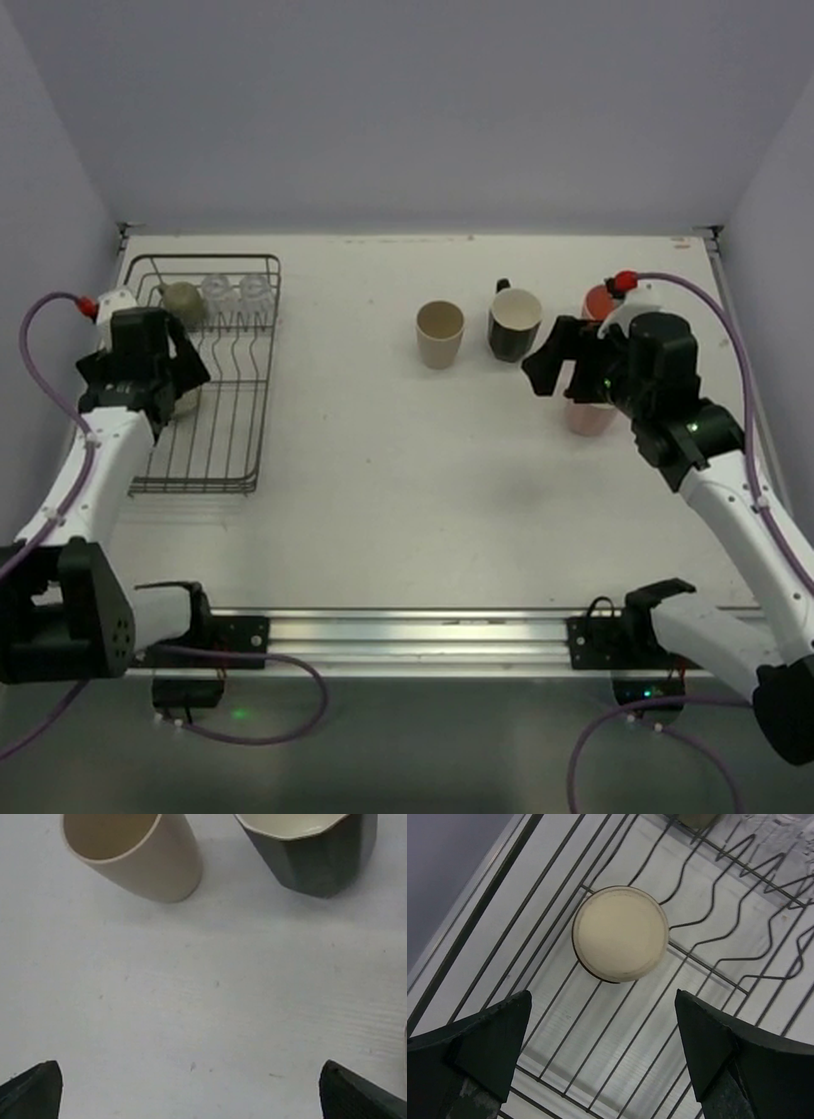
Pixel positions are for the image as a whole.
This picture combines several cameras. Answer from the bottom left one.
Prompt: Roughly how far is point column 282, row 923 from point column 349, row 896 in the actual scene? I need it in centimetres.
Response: 5.1

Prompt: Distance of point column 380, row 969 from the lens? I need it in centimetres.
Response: 34.5

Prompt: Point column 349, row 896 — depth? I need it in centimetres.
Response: 36.6

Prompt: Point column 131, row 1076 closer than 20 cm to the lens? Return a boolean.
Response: False

